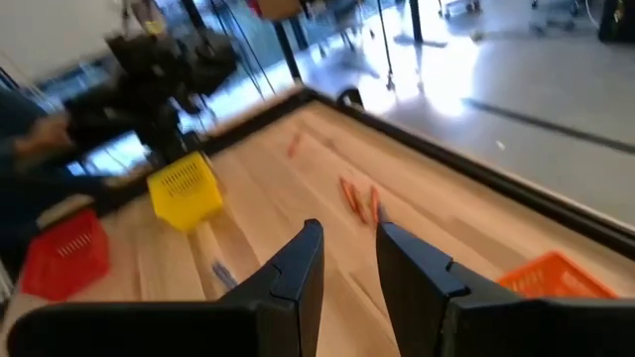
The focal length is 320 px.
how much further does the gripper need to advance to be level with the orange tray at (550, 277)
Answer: Close to 5.9 in.
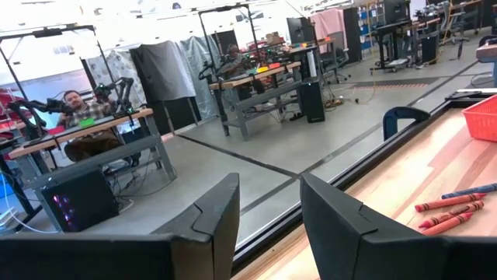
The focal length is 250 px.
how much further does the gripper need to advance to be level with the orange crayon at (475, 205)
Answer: Close to 6.9 in.
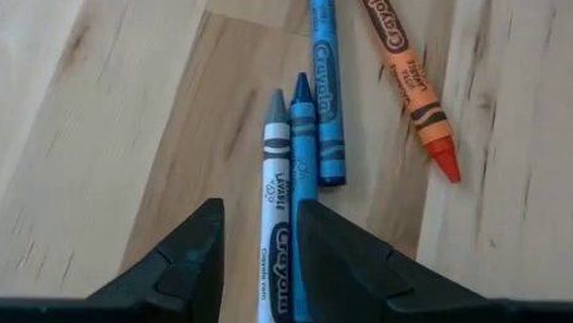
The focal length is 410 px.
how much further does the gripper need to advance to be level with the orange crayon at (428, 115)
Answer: Close to 1.2 in.
